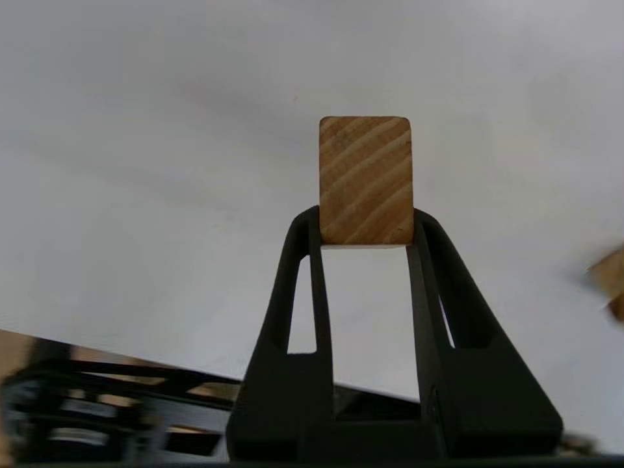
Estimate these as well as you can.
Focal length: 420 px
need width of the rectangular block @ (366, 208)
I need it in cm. 2.3 cm
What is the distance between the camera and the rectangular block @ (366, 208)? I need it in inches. 4.1 in
